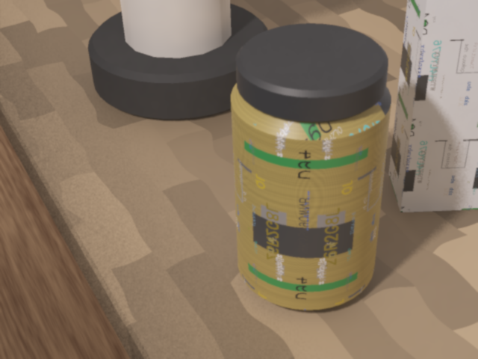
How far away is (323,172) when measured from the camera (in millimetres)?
311

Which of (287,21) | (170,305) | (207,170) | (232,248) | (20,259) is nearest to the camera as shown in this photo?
(170,305)

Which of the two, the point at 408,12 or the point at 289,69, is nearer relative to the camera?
the point at 289,69

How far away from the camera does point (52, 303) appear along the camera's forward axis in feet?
4.112

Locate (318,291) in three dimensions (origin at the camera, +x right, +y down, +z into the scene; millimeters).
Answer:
(37, 52, 352)

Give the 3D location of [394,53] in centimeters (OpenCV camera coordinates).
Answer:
(11.8, -9.5, 57.6)

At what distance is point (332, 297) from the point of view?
0.357m

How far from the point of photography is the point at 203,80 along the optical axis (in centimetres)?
48.9

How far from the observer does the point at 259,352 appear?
348mm

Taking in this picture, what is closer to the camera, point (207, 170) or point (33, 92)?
point (207, 170)

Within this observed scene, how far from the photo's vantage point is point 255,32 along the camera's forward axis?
0.533 m

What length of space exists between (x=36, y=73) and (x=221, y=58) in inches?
6.05

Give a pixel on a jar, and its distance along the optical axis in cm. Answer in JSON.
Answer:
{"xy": [309, 162], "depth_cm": 30.8}

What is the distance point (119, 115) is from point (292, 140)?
23.8cm

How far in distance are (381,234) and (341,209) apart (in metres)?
0.092

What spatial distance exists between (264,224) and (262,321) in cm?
5.4

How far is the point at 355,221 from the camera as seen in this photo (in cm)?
33.4

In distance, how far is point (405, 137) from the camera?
1.326 feet
